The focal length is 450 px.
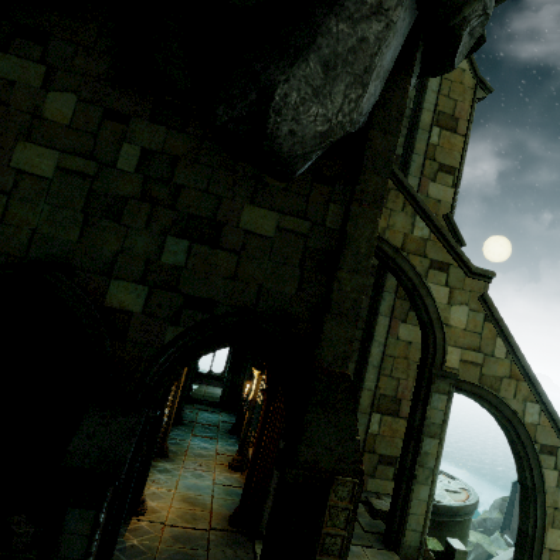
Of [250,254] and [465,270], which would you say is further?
[465,270]

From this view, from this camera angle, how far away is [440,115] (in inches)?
645

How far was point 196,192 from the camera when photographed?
282 inches

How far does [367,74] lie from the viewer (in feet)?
21.9

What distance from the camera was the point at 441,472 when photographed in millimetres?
20109

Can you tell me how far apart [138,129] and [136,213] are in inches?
50.2

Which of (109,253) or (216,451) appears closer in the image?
(109,253)

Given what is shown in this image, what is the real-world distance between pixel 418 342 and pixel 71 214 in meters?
12.3

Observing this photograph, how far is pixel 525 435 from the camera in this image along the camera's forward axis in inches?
461

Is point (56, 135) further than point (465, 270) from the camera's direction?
No

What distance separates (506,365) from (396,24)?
915 cm

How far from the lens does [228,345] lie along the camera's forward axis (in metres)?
7.26

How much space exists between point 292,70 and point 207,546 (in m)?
9.62

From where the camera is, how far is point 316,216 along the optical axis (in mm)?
7342

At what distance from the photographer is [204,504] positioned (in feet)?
40.2

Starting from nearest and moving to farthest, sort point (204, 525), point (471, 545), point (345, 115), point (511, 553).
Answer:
1. point (345, 115)
2. point (204, 525)
3. point (511, 553)
4. point (471, 545)

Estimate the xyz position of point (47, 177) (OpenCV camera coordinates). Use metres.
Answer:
(-3.25, -1.47, 6.98)

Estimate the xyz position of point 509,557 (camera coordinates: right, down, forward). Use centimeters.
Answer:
(1648, 1985, 3095)

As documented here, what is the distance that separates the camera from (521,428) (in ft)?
38.4

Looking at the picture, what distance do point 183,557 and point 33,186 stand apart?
24.8 ft

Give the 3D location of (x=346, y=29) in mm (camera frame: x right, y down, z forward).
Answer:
(993, -3661, 6435)

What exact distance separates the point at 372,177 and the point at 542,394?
28.3 feet

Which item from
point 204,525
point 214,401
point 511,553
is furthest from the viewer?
point 511,553
